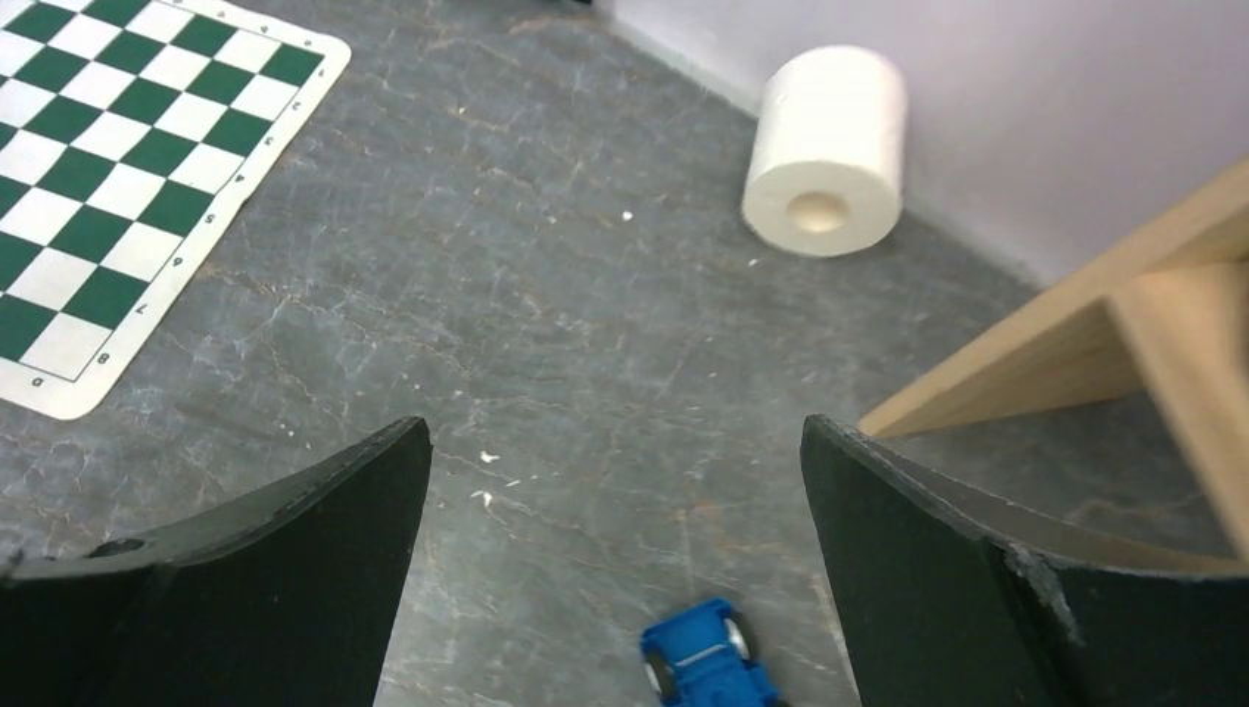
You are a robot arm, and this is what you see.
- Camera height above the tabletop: 386 mm
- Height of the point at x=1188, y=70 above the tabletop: 157 mm
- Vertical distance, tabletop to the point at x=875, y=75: 99 mm
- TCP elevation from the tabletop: 243 mm
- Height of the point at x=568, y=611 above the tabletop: 0 mm
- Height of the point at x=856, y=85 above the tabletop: 100 mm
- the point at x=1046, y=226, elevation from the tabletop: 26 mm
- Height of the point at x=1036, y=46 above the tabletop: 131 mm
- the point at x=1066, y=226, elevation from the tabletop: 33 mm
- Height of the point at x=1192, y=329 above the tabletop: 215 mm
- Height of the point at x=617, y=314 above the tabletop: 0 mm
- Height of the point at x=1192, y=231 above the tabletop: 236 mm
